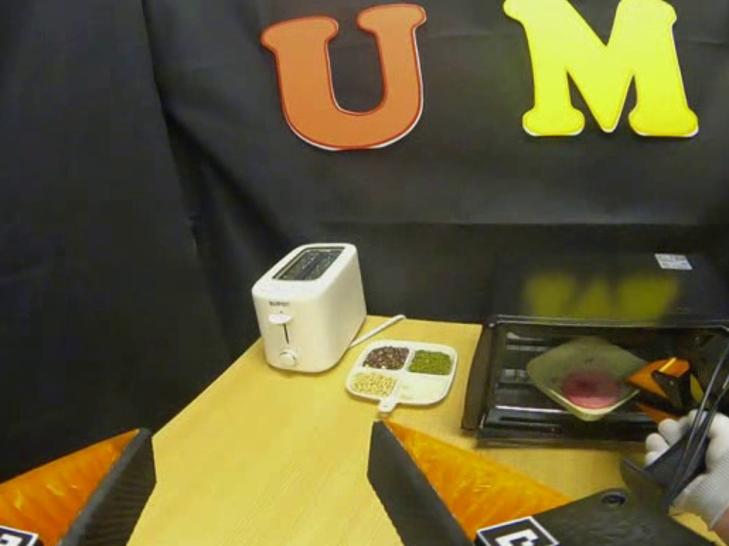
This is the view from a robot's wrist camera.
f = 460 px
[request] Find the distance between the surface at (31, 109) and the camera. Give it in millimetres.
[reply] 537 mm
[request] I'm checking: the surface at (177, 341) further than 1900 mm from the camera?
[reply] nope
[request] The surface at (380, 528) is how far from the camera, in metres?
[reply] 0.391 m
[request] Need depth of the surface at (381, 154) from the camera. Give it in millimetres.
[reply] 759 mm
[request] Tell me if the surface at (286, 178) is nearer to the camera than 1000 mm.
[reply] yep
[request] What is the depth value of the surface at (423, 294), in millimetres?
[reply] 837 mm
